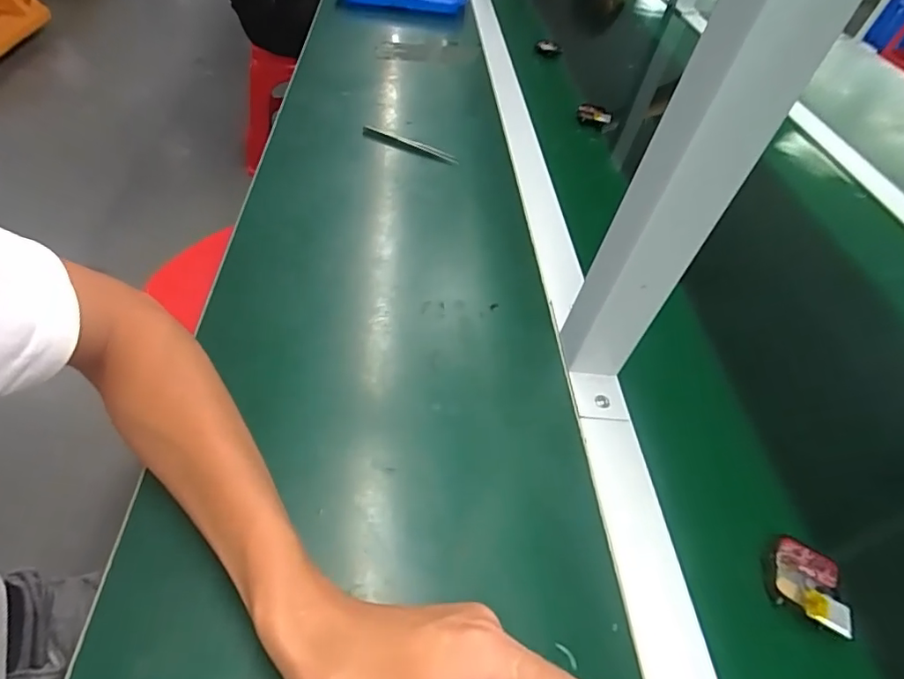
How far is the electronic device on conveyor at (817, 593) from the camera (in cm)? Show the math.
Endpoints: (780, 536), (851, 639)
Real size: about 7.5 cm
Apparent size = sqrt((851 - 780)^2 + (639 - 536)^2) = 125 px
Focal length: about 520 px
Depth = focal length * real size / apparent size = 520 * 7.5 / 125 = 31.2 cm
